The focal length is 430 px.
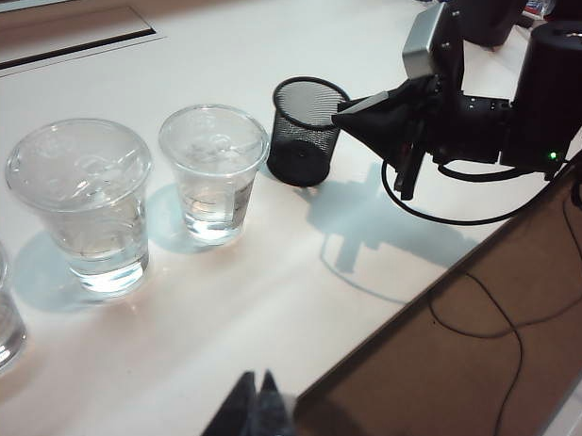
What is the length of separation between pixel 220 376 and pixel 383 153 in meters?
0.25

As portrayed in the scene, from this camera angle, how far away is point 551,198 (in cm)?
171.7

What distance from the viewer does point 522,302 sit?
4.534ft

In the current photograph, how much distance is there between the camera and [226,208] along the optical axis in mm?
402

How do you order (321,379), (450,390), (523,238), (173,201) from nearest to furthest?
(321,379) < (173,201) < (450,390) < (523,238)

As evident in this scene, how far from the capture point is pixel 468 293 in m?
1.37

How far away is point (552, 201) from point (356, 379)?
1149mm

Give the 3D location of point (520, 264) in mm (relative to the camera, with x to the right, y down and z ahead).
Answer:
(796, 161, 1480)

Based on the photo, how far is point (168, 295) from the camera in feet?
1.36

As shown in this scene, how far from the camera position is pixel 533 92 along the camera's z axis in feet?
1.06

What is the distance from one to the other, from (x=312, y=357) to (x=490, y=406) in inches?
39.15

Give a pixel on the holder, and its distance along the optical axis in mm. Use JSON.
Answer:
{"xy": [307, 133], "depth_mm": 468}

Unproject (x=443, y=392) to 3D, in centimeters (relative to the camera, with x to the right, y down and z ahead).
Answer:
(41.4, 47.3, 115.9)

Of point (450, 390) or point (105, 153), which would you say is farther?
point (450, 390)

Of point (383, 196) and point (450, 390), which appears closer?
point (383, 196)

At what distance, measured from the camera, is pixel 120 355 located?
0.38m

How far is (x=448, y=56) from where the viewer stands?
33.2 cm

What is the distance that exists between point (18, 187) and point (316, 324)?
27.4cm
